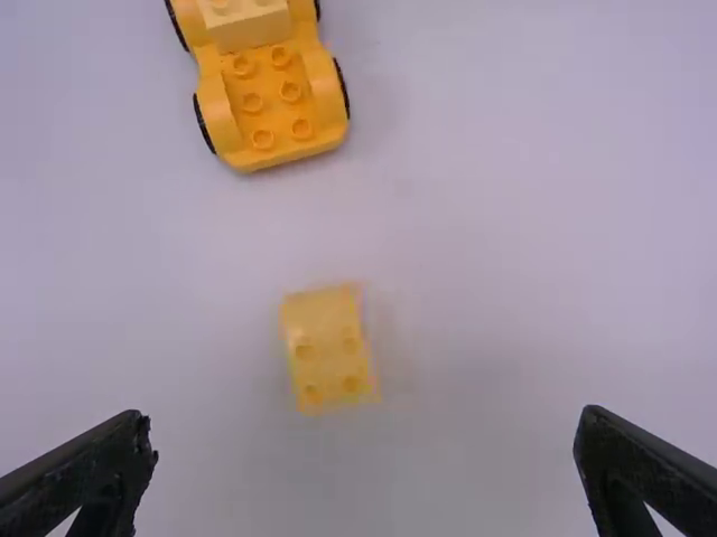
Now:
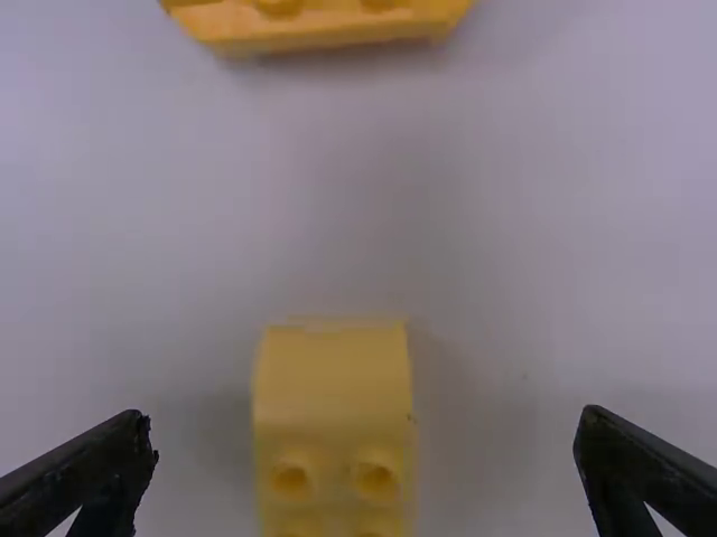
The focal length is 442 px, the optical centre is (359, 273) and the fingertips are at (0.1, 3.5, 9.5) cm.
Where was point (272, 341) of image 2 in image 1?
[288, 302]
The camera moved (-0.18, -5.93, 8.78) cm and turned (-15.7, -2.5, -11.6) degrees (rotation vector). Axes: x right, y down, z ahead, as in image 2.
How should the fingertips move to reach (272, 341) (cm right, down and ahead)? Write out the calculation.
Match in image 1: (288, 302)
Lens distortion: small
Corrected for the turn = (288, 302) rotated by (15.7, 2.5, 11.6) degrees = (314, 167)
Parallax in y = 167 − 341 = -174 px
Pixels from centre = 167 − 273 = -106 px
Depth = (focal length × move down − pixels from centre × move ahead) / parallax = (442 × (-5.93) − (-106) × 8.78) / (-174) = (-2621.06 − (-930.68)) / (-174) = -1690.38 / (-174) = 9.7 cm
Right of the camera = (x − centre x) × depth / focal length = (272 − 359) × 9.7 / 442 = -1.9 cm
Down from the camera = (y − centre y) × depth / focal length = (341 − 273) × 9.7 / 442 = 1.5 cm
Offset = (right, down, depth) − fingertips = (-1.9, 1.5, 9.7) − (0.1, 3.5, 9.5) = (-2.0, -2.0, 0.2) cm
If I closed now, would that point be between the fingertips? maybe
